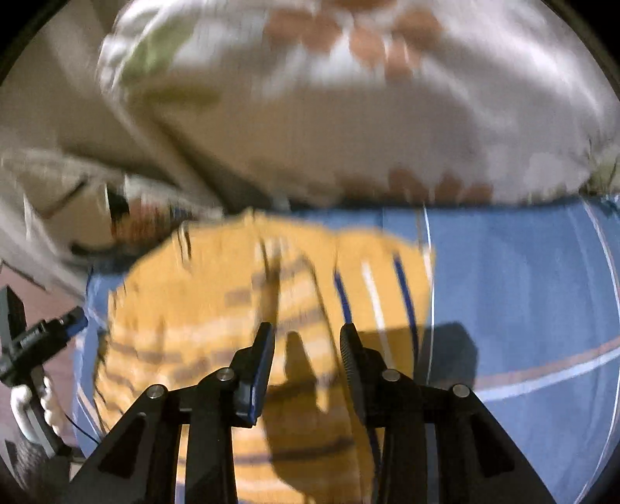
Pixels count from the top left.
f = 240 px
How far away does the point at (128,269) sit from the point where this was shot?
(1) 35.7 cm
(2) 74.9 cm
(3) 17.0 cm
1
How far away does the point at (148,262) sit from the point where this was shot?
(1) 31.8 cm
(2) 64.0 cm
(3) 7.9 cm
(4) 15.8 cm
1
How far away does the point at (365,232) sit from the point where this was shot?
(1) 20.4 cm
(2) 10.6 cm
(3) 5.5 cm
1
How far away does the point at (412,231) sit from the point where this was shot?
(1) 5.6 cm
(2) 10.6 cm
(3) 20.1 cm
3
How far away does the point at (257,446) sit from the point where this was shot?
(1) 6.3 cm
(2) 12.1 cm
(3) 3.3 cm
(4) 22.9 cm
2
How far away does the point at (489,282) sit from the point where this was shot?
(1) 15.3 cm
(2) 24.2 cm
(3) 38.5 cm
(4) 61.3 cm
1
